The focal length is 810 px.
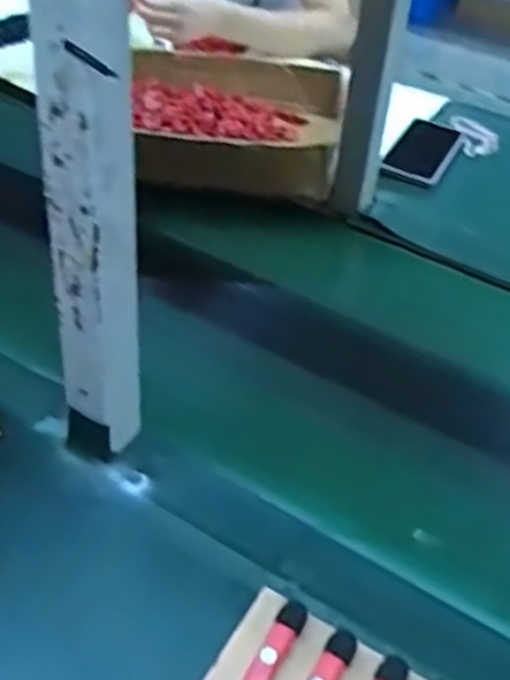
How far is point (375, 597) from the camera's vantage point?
22.86 inches

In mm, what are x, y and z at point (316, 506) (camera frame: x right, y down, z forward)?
(47, 129, 632)

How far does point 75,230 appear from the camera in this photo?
0.511m

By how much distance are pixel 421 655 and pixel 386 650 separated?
0.025m

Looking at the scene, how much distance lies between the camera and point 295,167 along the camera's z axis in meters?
0.902

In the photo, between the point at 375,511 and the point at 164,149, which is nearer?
the point at 375,511

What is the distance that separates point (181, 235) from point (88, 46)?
0.538 metres

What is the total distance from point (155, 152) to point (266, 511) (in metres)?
0.455

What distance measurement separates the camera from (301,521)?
612 mm

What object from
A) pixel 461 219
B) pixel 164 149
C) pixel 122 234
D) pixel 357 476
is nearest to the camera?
pixel 122 234

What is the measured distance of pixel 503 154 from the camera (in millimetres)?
1100

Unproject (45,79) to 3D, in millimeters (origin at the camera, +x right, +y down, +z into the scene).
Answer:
(-117, -146, 447)

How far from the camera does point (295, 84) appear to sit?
1129mm

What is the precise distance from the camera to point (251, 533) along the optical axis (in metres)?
0.612

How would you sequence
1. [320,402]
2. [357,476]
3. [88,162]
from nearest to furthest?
[88,162], [357,476], [320,402]

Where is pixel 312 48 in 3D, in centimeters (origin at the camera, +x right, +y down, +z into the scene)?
(9.7, -49.0, 134.3)

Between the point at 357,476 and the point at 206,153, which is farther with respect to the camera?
the point at 206,153

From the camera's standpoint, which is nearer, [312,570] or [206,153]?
[312,570]

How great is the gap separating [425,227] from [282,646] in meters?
0.600

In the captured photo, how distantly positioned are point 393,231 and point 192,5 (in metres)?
0.484

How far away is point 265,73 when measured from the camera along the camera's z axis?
3.673 feet

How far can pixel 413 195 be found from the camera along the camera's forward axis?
1.008 meters

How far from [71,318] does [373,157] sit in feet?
1.538
